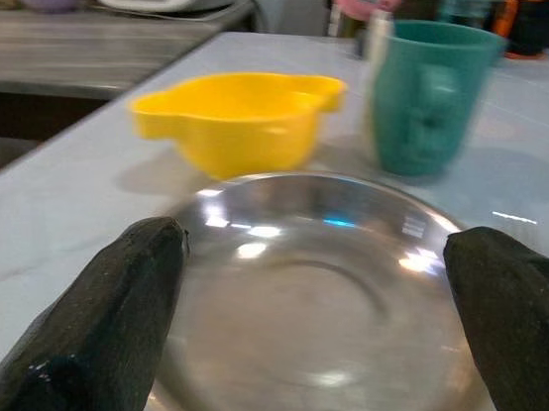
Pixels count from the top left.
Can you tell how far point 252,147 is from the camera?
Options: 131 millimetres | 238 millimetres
238 millimetres

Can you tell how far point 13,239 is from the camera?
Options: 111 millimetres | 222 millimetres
222 millimetres

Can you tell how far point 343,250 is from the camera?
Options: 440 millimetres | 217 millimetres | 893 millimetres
217 millimetres

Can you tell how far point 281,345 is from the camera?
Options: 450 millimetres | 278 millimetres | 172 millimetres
172 millimetres

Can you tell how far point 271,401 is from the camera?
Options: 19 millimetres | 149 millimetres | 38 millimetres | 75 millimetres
149 millimetres

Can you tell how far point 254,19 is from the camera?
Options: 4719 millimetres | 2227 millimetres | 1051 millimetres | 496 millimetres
1051 millimetres

